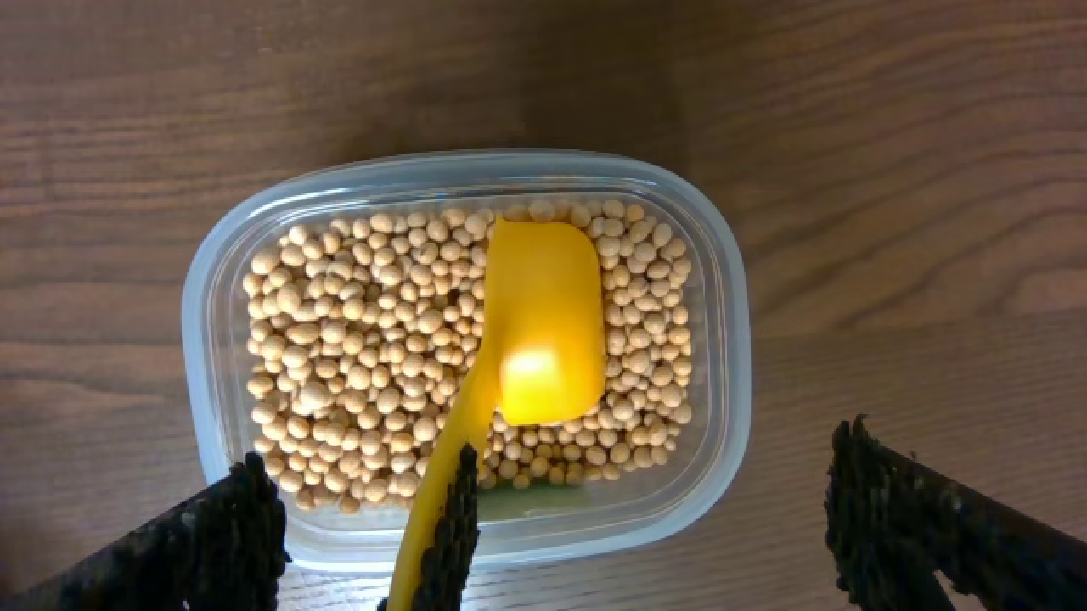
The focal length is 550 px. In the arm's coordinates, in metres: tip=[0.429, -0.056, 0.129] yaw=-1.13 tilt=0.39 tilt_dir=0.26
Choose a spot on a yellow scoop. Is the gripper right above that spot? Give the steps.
Yellow scoop: at (537, 370)
Going straight down, the gripper lands at: (522, 414)
Gap right in the picture: about 0.004 m
Gap up in the picture: about 0.013 m
Picture right, in the arm's axes = (cos(yaw), sin(yaw)) = (cos(-1.13), sin(-1.13)) = (0.427, -0.904)
Picture up, in the arm's axes = (-sin(yaw), cos(yaw)) = (0.904, 0.427)
Move = gap right * picture right + gap up * picture up = 0.004 * (0.427, -0.904) + 0.013 * (0.904, 0.427) = (0.013, 0.002) m
Goal = tip + move = (0.429, -0.056) + (0.013, 0.002) = (0.442, -0.054) m
Length of the move = sqrt(0.013^2 + 0.002^2) = 0.013 m
Lined up (within 0.02 m)? 0.013 < 0.02, so yes
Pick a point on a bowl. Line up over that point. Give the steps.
Bowl: at (546, 523)
Going straight down, the gripper lands at: (522, 414)
Gap right in the picture: about 0.008 m
Gap up in the picture: about -0.037 m
Picture right, in the arm's axes = (cos(yaw), sin(yaw)) = (cos(-1.13), sin(-1.13)) = (0.427, -0.904)
Picture up, in the arm's axes = (-sin(yaw), cos(yaw)) = (0.904, 0.427)
Move = gap right * picture right + gap up * picture up = 0.008 * (0.427, -0.904) + (-0.037) * (0.904, 0.427) = (-0.030, -0.023) m
Goal = tip + move = (0.429, -0.056) + (-0.030, -0.023) = (0.399, -0.079) m
Length of the move = sqrt((-0.030)^2 + (-0.023)^2) = 0.038 m
Lined up to begin with (within 0.02 m)? 0.038 >= 0.02, so no
